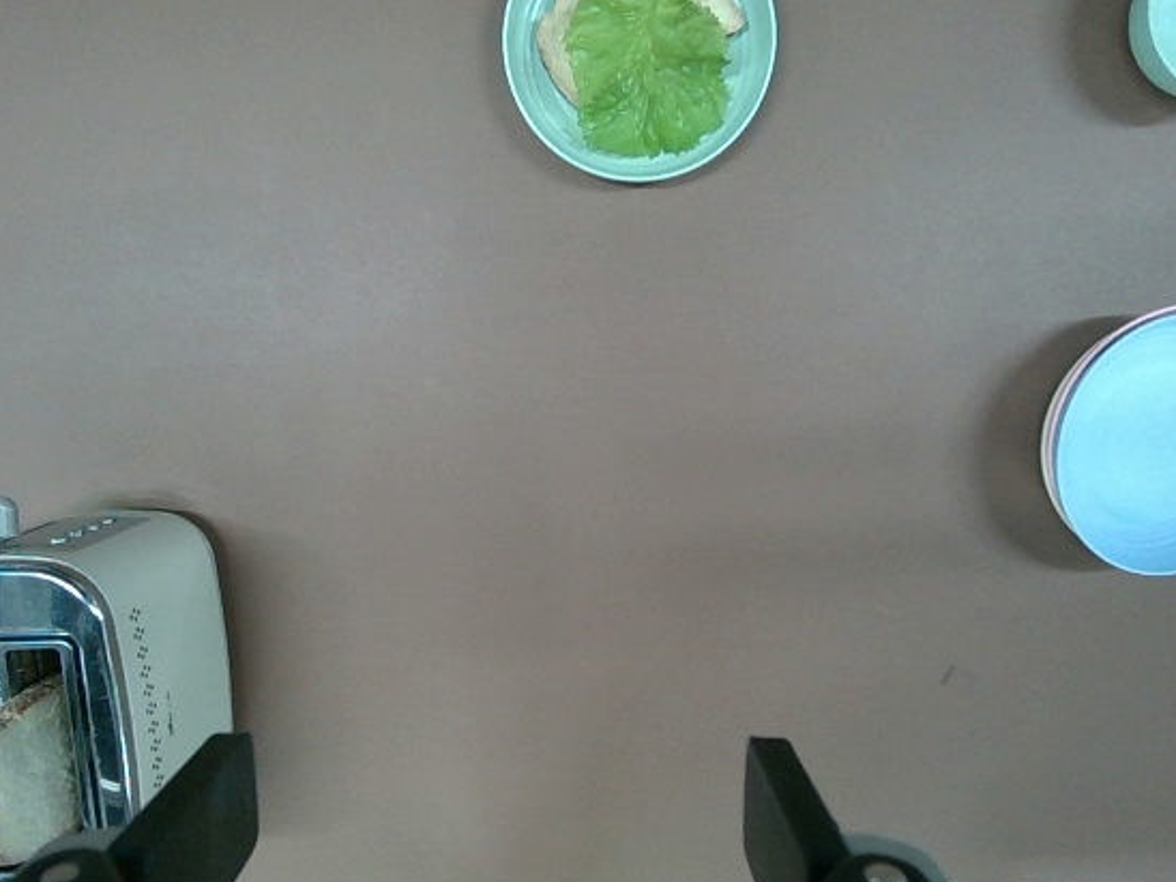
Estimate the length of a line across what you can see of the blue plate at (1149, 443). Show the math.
Actual size ~ 19.9 cm
Opposite edges: (1136, 318), (1136, 574)
Apparent size = 574 - 318 = 256 px
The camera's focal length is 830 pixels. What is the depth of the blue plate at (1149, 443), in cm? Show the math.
Depth = focal length * actual size / apparent size = 830 * 19.9 / 256 = 64.5 cm
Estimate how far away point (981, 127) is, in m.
0.627
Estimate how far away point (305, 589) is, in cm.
68.6
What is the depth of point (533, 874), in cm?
72.3
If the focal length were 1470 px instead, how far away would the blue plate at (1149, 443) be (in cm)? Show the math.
Depth = focal length * actual size / apparent size = 1470 * 19.9 / 256 = 114.3 cm
